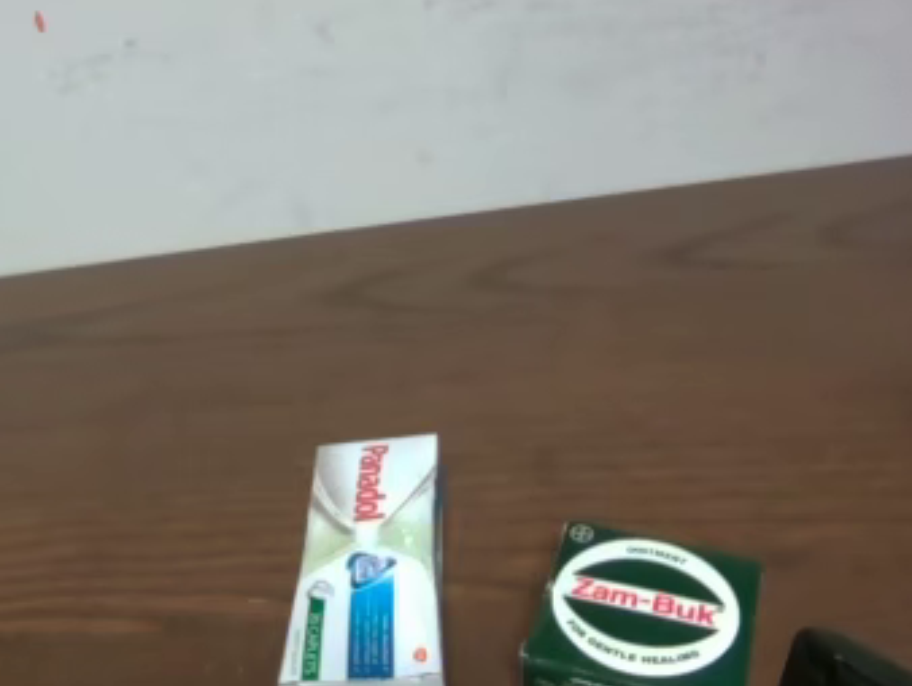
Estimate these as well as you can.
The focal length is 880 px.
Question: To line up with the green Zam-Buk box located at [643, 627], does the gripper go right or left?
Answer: Right

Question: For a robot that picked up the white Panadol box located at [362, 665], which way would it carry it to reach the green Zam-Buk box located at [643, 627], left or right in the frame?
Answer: Right

